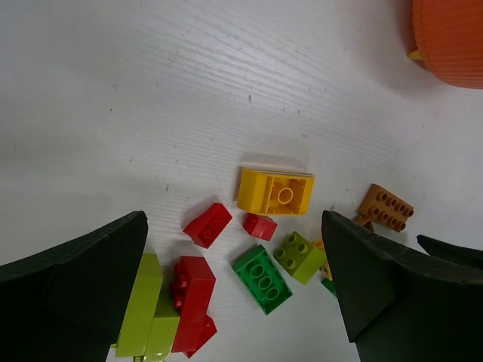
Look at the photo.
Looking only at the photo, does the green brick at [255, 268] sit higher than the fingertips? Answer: No.
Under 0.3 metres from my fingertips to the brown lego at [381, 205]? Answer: Yes
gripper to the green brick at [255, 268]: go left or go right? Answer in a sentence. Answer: The lateral correction needed for the green brick at [255, 268] is to the right.
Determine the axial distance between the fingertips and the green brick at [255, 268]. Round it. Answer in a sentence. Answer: Along where the gripper points, the separation between its tips and the green brick at [255, 268] is 0.02 metres.
